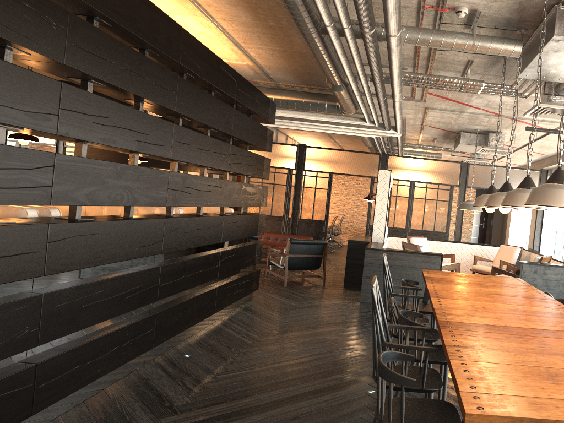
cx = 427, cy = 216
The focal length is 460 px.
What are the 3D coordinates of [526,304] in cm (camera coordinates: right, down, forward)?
(81, 72, 370)

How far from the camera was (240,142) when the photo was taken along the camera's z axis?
553 centimetres

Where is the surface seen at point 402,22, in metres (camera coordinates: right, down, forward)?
(-0.23, -1.71, 4.05)

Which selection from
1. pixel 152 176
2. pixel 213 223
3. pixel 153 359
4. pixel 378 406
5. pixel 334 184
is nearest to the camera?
pixel 378 406

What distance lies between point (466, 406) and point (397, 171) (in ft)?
31.6

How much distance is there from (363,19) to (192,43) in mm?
1765

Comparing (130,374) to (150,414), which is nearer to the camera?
(150,414)

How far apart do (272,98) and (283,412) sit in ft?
15.6

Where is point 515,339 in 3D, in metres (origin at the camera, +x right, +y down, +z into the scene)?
(0.50, 0.70, 2.61)

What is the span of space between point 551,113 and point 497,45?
1.76m

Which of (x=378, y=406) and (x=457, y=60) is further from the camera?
(x=457, y=60)

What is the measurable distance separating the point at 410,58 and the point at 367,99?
80 centimetres

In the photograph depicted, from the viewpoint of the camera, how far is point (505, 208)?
12.9 feet

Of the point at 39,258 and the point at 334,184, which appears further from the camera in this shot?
the point at 334,184

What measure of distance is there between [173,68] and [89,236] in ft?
5.67

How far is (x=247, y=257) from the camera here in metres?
5.83

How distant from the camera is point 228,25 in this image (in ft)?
14.9

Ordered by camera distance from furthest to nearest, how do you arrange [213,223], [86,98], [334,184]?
[334,184] → [213,223] → [86,98]

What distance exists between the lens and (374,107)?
5970 mm

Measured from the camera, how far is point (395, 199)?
1213cm

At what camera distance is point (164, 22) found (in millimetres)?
3423

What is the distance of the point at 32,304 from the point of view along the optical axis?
244 cm

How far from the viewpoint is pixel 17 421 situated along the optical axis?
241 centimetres
